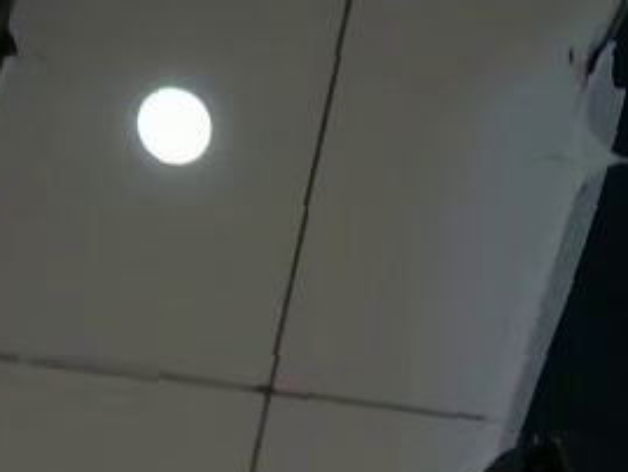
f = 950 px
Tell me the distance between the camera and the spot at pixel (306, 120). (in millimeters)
646 millimetres
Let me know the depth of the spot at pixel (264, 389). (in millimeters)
695 millimetres
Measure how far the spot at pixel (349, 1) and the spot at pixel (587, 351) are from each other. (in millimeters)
296 millimetres
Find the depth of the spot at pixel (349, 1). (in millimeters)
636 millimetres
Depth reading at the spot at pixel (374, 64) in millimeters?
638 millimetres
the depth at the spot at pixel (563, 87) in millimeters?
654 millimetres
